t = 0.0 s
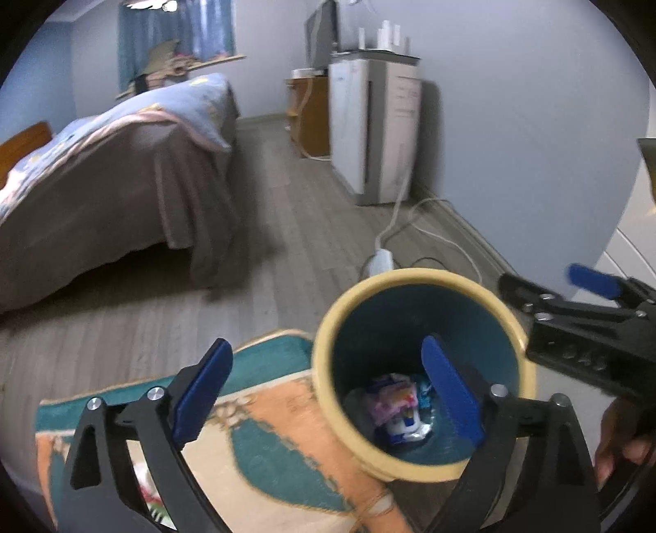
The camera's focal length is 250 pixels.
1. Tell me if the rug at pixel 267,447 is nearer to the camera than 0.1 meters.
no
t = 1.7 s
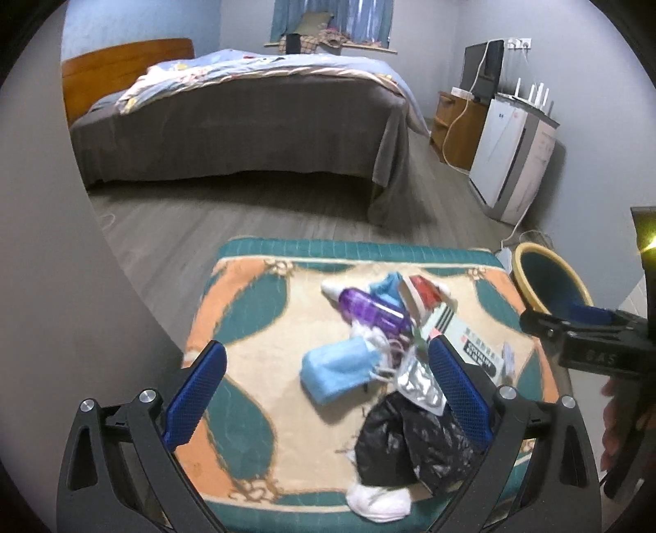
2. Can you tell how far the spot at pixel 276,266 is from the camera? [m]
~0.369 meters
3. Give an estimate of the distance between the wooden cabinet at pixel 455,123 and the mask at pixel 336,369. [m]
~1.685 meters
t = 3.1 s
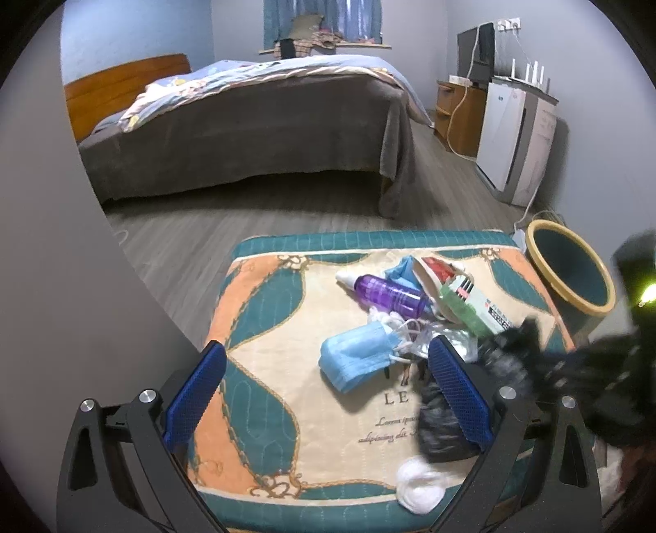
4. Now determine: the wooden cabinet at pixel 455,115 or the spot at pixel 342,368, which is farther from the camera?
the wooden cabinet at pixel 455,115
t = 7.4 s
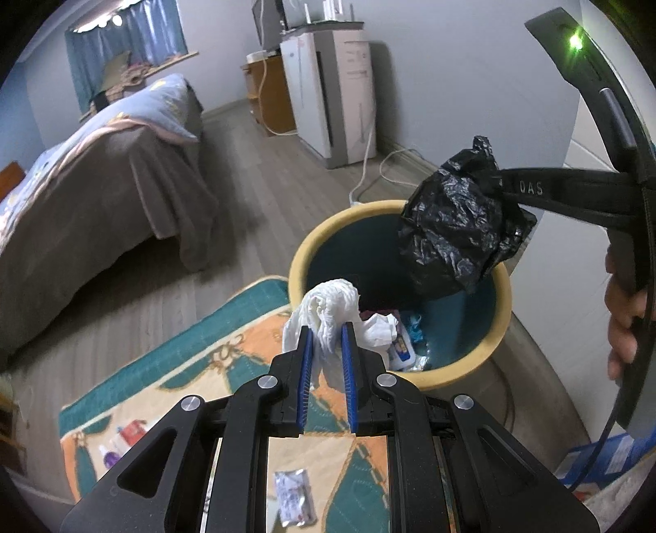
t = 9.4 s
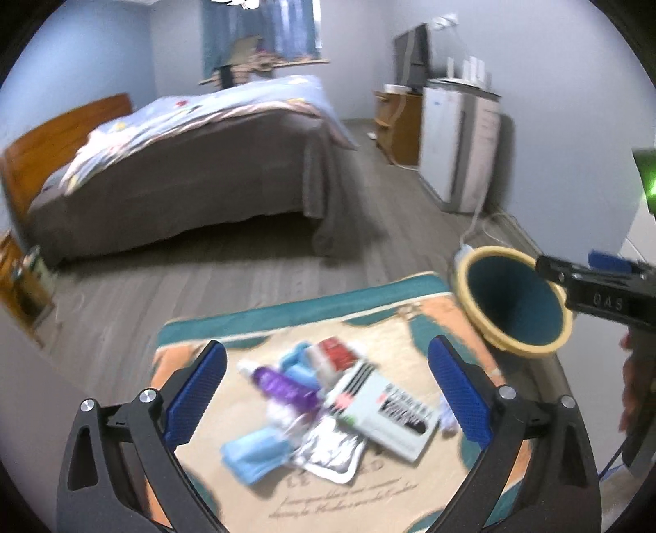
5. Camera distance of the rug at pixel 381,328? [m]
~0.366 meters
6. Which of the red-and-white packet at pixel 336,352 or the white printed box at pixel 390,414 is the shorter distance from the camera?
the white printed box
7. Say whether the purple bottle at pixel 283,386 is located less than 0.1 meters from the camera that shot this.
no
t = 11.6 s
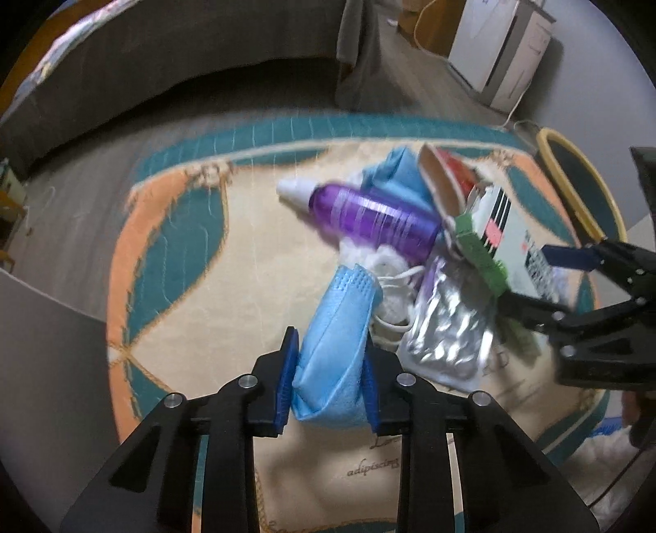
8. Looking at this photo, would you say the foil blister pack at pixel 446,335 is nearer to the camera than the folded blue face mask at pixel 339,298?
no
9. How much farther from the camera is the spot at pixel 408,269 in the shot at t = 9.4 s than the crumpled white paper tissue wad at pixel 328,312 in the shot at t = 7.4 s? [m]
0.687 meters
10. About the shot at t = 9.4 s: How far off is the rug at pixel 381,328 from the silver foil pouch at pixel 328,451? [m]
~0.194 meters
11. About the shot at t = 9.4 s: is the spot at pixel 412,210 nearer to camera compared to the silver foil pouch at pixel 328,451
no
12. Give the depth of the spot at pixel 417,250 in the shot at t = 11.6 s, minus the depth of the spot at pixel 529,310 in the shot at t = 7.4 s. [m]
-0.271 meters
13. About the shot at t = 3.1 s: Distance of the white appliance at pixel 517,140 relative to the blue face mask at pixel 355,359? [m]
~1.159 meters
